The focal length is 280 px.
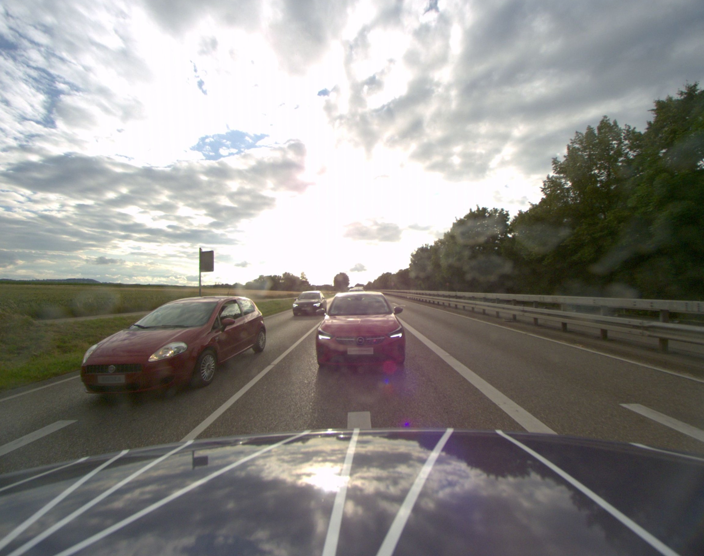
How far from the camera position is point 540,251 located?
72.7ft

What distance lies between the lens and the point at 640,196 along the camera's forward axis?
1404cm

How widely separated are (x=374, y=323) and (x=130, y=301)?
21223mm

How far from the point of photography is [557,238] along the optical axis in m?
22.7

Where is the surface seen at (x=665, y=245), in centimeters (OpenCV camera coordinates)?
(1647, -168, 1434)

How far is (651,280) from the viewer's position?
16095mm

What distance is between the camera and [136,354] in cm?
402

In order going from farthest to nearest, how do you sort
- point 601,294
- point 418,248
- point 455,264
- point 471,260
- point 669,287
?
point 418,248, point 455,264, point 471,260, point 601,294, point 669,287

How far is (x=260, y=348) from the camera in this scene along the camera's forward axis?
6959 mm

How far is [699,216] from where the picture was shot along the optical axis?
12324mm

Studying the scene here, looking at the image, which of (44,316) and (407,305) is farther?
(407,305)

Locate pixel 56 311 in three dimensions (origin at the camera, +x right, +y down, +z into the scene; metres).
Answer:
(-14.09, 1.63, 13.41)

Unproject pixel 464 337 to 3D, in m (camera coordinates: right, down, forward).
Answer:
(3.56, 1.91, 8.66)

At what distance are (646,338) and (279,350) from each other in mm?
8222

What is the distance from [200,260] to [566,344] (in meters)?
14.6

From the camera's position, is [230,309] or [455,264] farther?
[455,264]

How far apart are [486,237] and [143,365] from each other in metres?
41.4

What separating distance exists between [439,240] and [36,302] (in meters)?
56.3

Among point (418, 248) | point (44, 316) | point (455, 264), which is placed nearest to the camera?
point (44, 316)

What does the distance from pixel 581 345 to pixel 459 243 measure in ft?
118

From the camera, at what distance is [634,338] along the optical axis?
5513mm

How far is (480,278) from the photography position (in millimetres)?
40683
